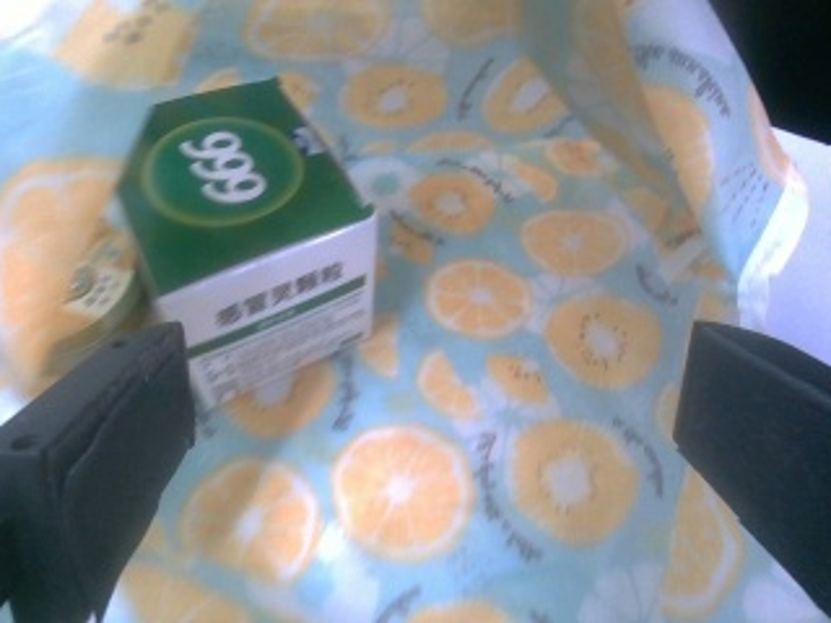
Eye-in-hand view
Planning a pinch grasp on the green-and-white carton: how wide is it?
73 mm

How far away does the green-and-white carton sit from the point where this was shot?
176 mm

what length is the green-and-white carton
111 mm

